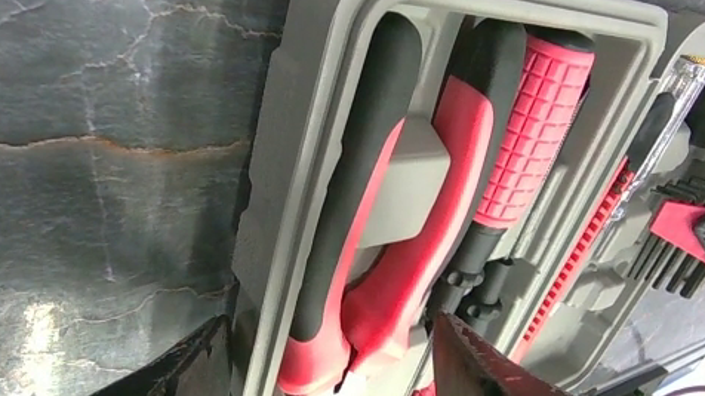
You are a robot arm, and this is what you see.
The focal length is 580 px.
closer_to_gripper the red-gripped screwdriver at (530,120) or the pliers at (325,350): the pliers
the open case at (301,120) side-to-side offset relative to the gripper: left 0.5 centimeters
distance camera to the open case at (301,120): 10.4 centimeters
